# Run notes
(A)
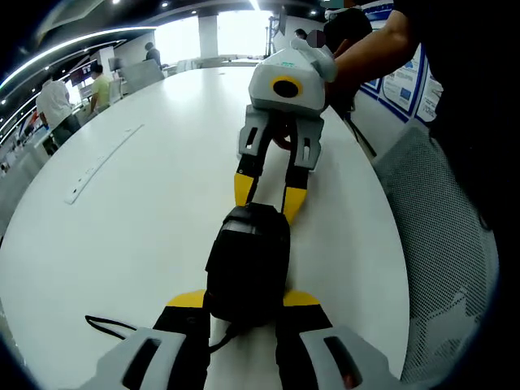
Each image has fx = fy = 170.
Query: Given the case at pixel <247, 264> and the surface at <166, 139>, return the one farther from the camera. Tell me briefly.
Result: It's the surface at <166, 139>.
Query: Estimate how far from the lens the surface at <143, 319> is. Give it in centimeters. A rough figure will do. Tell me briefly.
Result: Estimated at 12 cm.
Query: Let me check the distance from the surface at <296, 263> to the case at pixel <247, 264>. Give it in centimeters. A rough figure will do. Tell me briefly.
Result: Somewhere around 10 cm.
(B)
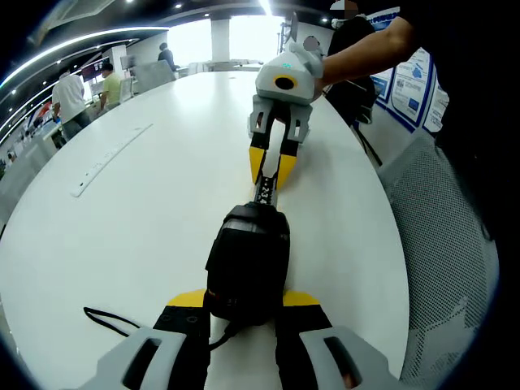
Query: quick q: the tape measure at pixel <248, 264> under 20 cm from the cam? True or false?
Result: true
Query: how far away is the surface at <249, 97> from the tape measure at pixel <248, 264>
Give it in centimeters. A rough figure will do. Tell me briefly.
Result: That's roughly 66 cm.
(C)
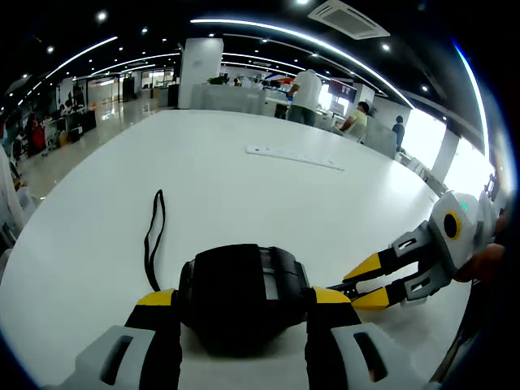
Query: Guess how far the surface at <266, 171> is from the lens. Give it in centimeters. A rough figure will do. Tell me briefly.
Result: Depth: 34 cm.
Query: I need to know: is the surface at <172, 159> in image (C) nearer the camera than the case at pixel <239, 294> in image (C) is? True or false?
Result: false
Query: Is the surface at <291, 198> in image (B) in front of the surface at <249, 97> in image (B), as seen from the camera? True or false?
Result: true
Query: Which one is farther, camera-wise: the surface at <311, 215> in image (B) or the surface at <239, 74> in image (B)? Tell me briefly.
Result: The surface at <239, 74> in image (B) is the farther one.
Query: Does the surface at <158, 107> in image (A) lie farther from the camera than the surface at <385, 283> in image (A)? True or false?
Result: true
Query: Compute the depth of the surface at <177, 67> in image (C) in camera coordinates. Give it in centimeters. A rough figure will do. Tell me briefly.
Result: 360 cm from the camera.
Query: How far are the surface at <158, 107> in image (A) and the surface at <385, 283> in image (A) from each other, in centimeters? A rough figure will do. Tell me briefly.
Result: It comes to 75 cm.
